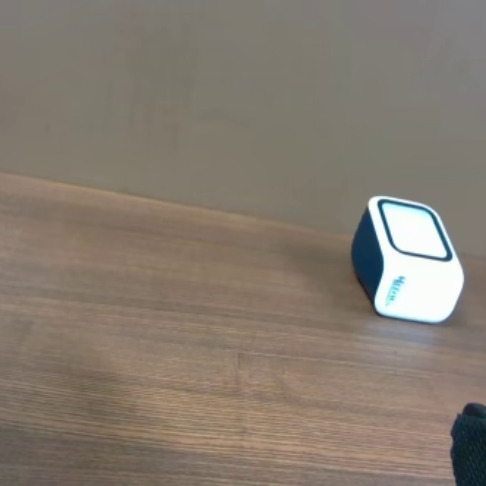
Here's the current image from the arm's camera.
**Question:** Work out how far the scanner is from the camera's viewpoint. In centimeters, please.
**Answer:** roughly 47.1 centimetres

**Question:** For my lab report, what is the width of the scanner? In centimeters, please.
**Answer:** roughly 11.8 centimetres

